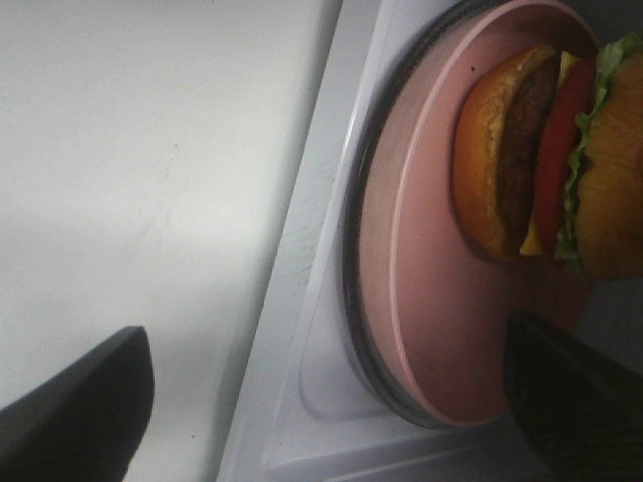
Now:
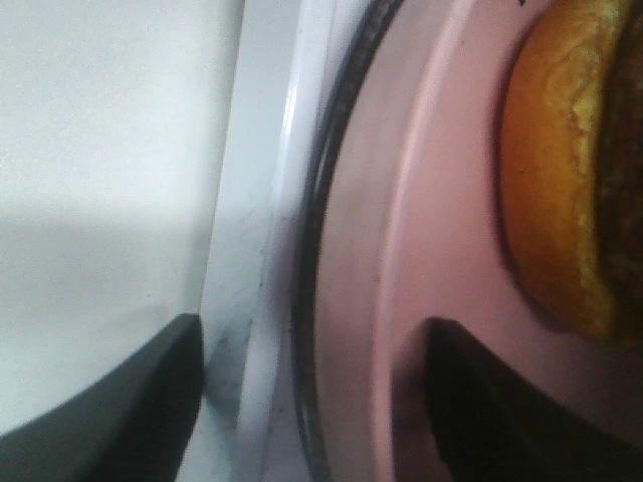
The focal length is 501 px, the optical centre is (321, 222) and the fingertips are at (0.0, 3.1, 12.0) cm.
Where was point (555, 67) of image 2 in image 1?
[482, 105]
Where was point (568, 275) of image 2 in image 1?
[481, 211]
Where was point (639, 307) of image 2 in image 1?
[515, 230]
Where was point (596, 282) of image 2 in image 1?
[495, 216]
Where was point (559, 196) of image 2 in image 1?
[479, 169]
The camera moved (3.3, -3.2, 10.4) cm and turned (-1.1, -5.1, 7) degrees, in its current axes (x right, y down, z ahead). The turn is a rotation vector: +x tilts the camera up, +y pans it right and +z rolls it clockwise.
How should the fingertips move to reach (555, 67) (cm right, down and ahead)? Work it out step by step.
Match in image 1: (482, 105)
Lens distortion: small
With the camera's turn undone = (482, 105) rotated by (1.1, 5.1, -7) degrees = (517, 69)
Shift in x = 517 - 555 = -38 px
Pixels from centre = 517 - 321 = 196 px
Depth = (focal length × move right - pixels from centre × move ahead) / shift = (501 × 3.3 - 196 × 10.4) / (-38) = (1653.3 - 2038.4) / (-38) = -385.1 / (-38) = 10.1 cm
Right of the camera = (x - centre x) × depth / focal length = (555 - 321) × 10.1 / 501 = 4.7 cm
Down from the camera = (y - centre y) × depth / focal length = (67 - 222) × 10.1 / 501 = -3.1 cm
From the fingertips = (right, down, depth) - fingertips = (4.7, -3.1, 10.1) - (0.0, 3.1, 12.0) = (4.7, -6.2, -1.9) cm
Between the fingers? no
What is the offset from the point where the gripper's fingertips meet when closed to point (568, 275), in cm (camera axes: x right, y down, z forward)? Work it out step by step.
Match in image 1: (481, 211)
Lens distortion: small
With the camera's turn undone = (481, 211) rotated by (1.1, 5.1, -7) degrees = (529, 178)
Shift in y = 178 - 275 = -97 px
Pixels from centre = 178 - 222 = -44 px
Depth = (focal length × move down - pixels from centre × move ahead) / shift = (501 × (-3.2) - (-44) × 10.4) / (-97) = (-1603.2 - (-457.6)) / (-97) = -1145.6 / (-97) = 11.8 cm
Right of the camera = (x - centre x) × depth / focal length = (568 - 321) × 11.8 / 501 = 5.8 cm
Down from the camera = (y - centre y) × depth / focal length = (275 - 222) × 11.8 / 501 = 1.2 cm
From the fingertips = (right, down, depth) - fingertips = (5.8, 1.2, 11.8) - (0.0, 3.1, 12.0) = (5.8, -1.9, -0.2) cm
Between the fingers? no
